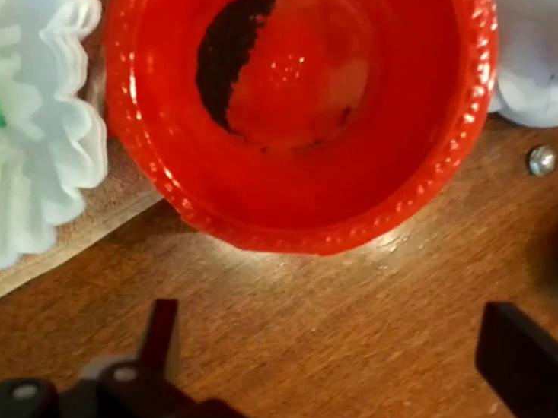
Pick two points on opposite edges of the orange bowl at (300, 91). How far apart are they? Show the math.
Real size ≈ 14.7 cm
Edges: (110, 119), (484, 119)
Size in pixels = 484 − 110 = 374 px
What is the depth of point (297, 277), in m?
0.316
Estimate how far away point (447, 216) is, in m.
0.329
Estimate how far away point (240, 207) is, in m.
0.243
